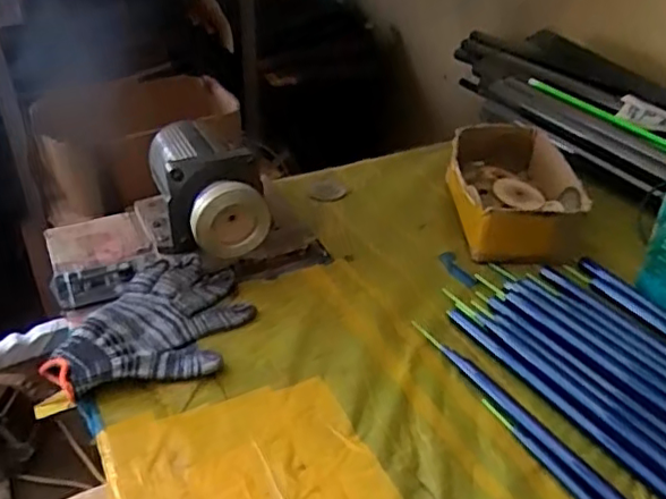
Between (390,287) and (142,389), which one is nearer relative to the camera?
(142,389)

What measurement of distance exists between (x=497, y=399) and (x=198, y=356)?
0.25 metres

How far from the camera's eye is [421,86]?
4.668 feet

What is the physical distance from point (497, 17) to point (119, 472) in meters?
1.18

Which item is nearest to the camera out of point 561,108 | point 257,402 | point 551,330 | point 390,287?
point 257,402

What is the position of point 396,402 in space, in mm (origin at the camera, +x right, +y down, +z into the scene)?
(52, 123, 529)

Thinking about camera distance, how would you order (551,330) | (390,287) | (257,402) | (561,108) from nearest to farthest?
(257,402) < (551,330) < (390,287) < (561,108)

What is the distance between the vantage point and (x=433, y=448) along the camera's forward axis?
1.613 ft

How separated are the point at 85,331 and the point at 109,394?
7.9 cm

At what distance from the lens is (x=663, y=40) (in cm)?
125.5

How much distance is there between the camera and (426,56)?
1.38m

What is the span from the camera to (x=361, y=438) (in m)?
0.50

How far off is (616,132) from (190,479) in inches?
26.83

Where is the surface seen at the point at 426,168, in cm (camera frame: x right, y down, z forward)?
(11.7, -10.1, 82.4)

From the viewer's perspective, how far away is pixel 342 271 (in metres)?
0.66

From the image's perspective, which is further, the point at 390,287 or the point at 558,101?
the point at 558,101

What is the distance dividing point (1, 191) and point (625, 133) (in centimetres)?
113.1

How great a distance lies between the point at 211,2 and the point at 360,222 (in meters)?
0.55

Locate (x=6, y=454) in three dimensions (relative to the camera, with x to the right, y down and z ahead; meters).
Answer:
(-0.616, 0.385, 1.240)

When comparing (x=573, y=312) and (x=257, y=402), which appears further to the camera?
(x=573, y=312)

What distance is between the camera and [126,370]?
1.734 ft

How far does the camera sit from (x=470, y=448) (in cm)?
49.3

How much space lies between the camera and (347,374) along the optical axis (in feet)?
1.80
